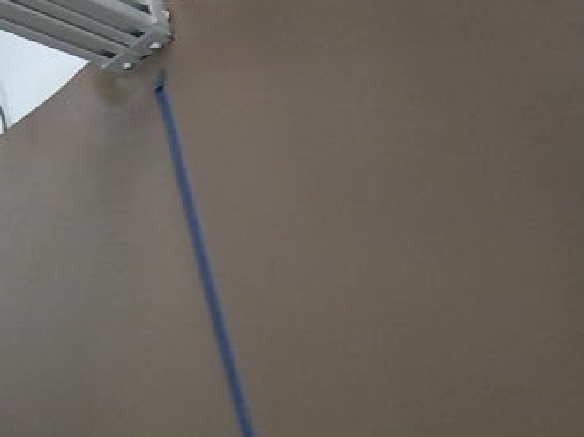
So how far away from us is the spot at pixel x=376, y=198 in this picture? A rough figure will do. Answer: 0.51 meters
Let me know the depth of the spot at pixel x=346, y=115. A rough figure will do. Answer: 0.53 meters
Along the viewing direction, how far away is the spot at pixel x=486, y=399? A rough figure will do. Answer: 0.46 meters
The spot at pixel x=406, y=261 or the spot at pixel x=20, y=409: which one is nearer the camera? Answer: The spot at pixel x=406, y=261
